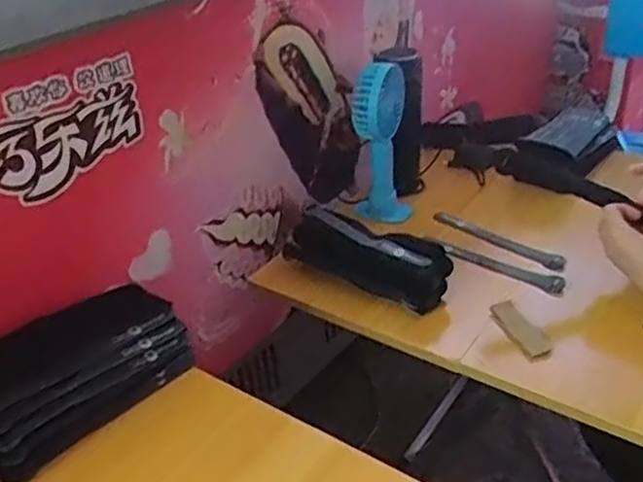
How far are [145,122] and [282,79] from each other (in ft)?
0.686

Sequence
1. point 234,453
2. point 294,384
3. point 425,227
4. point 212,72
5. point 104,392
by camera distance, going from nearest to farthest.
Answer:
point 234,453 < point 104,392 < point 212,72 < point 425,227 < point 294,384

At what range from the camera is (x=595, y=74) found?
132.2cm

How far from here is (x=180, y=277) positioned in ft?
2.693

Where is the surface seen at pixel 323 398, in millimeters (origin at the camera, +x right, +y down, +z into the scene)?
(4, 321, 1349)

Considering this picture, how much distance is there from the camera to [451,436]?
1.252 meters

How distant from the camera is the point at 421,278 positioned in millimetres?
765

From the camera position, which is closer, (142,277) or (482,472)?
(142,277)

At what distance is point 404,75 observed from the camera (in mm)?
874

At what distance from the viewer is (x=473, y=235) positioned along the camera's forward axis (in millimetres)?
909

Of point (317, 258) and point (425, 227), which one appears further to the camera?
point (425, 227)

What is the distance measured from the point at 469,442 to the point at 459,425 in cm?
3.9

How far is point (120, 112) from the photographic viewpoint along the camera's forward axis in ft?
2.212

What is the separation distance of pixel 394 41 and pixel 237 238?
1.255 feet

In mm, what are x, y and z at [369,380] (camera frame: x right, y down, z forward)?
(94, 275, 1308)

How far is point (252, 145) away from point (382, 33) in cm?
27.4

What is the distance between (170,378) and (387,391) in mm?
708

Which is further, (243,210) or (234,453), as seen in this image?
(243,210)

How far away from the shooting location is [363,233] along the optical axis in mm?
813

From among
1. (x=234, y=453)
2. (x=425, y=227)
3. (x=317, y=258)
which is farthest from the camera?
(x=425, y=227)

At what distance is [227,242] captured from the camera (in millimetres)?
877

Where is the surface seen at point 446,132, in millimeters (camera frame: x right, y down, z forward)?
(209, -182, 1117)

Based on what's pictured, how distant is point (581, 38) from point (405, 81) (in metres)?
0.547
